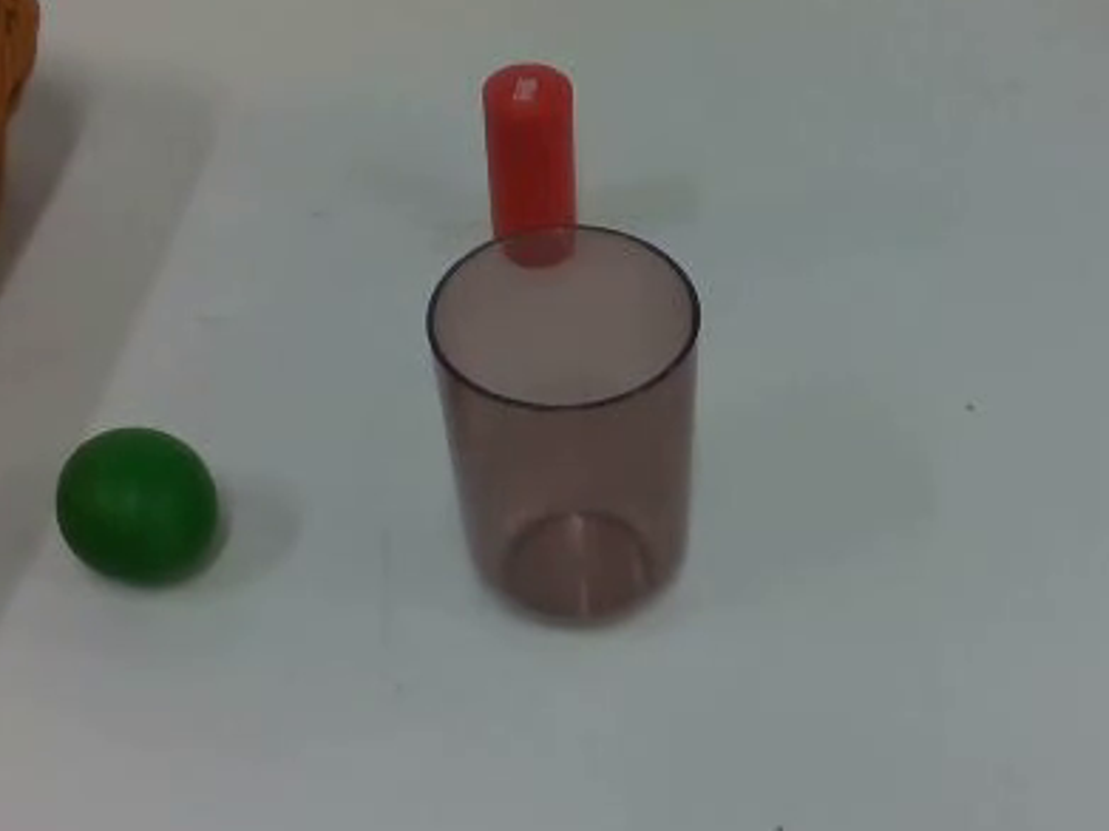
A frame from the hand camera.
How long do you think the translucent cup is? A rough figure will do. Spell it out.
four inches
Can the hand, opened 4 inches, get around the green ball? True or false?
true
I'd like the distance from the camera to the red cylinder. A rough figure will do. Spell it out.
twenty-two inches
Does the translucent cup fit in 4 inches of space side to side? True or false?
true
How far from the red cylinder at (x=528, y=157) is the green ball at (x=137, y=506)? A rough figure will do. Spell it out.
seven inches
